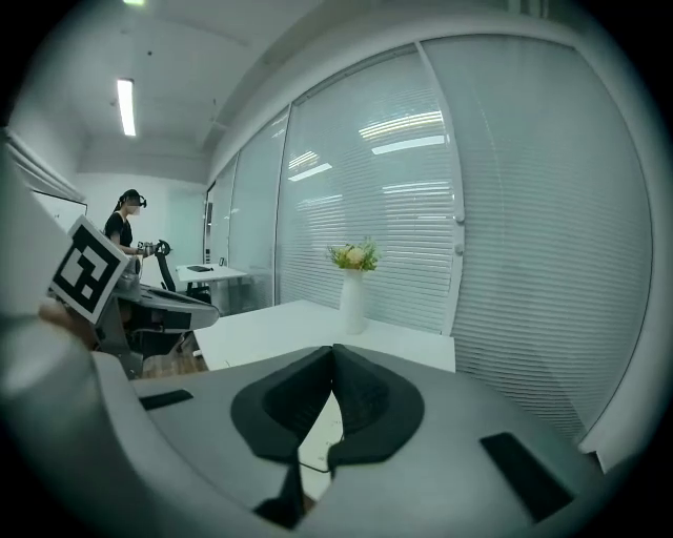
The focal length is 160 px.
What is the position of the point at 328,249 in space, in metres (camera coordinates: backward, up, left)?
(-0.811, 0.084, 0.042)

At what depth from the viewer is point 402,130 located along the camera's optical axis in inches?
21.61

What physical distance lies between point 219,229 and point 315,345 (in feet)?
7.63

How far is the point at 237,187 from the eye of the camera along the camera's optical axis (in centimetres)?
155.0

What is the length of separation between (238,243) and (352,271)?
1470mm

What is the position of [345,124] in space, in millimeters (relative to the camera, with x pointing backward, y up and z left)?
(-711, 789, -48)

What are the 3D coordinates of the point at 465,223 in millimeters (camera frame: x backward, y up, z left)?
(-461, 151, -455)

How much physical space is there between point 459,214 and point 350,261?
0.42m

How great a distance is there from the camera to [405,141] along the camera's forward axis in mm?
549

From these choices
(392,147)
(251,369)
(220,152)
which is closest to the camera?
(251,369)

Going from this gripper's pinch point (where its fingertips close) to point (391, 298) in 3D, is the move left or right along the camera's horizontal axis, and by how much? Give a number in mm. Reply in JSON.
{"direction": "right", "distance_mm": 234}

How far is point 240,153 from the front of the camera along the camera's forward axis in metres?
1.57

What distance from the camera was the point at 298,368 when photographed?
0.247 feet

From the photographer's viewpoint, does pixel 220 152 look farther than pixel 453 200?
Yes

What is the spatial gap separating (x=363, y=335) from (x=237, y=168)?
88.07 inches

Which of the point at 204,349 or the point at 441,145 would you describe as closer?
the point at 204,349

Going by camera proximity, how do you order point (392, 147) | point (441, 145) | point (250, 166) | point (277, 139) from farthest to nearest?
1. point (250, 166)
2. point (277, 139)
3. point (392, 147)
4. point (441, 145)

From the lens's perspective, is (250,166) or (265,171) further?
(250,166)

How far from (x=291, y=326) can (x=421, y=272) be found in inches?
20.79

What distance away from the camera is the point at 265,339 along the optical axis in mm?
449

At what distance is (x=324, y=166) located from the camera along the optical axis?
80.7cm

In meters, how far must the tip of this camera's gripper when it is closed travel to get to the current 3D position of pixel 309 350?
0.01

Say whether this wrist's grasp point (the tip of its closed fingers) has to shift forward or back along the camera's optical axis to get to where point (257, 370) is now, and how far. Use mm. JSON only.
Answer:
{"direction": "back", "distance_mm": 38}

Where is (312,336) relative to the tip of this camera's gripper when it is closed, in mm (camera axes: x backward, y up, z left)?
(-392, -184, 73)

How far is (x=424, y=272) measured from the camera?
0.55 meters

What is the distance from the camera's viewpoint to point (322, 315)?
2.253 ft

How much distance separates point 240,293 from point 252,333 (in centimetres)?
127.4
